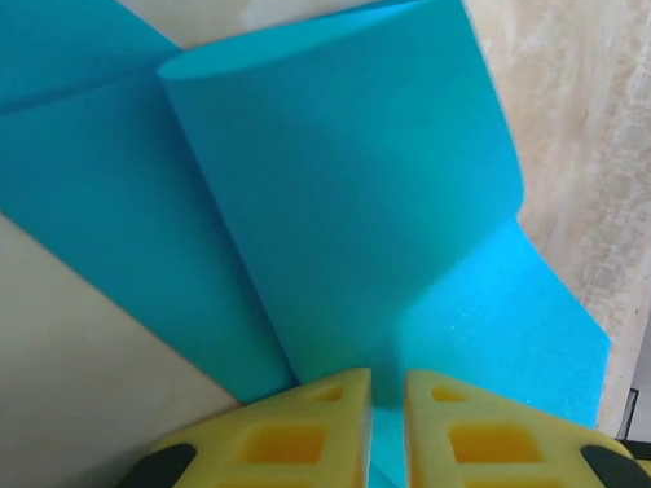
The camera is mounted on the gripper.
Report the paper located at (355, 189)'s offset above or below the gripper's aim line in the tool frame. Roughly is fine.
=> Move 40 mm up.
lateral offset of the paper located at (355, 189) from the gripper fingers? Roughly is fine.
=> Roughly 5 mm to the left for the paper located at (355, 189).
